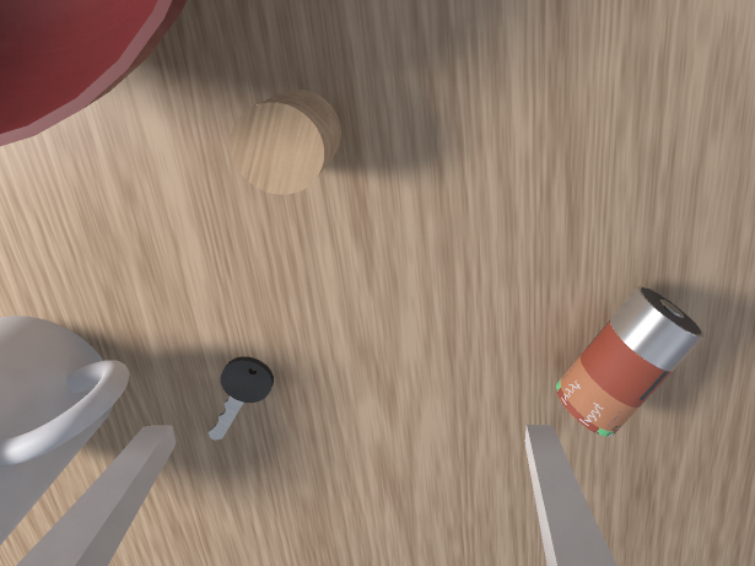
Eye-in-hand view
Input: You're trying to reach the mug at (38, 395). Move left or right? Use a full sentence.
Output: For alignment with the mug at (38, 395), the direction of travel is left.
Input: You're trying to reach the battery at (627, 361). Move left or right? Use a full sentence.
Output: For alignment with the battery at (627, 361), the direction of travel is right.
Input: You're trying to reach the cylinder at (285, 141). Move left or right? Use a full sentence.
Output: For alignment with the cylinder at (285, 141), the direction of travel is left.
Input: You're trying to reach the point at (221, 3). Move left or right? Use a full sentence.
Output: For alignment with the point at (221, 3), the direction of travel is left.
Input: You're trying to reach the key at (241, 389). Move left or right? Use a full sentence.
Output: For alignment with the key at (241, 389), the direction of travel is left.
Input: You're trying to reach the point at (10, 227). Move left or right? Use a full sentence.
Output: For alignment with the point at (10, 227), the direction of travel is left.
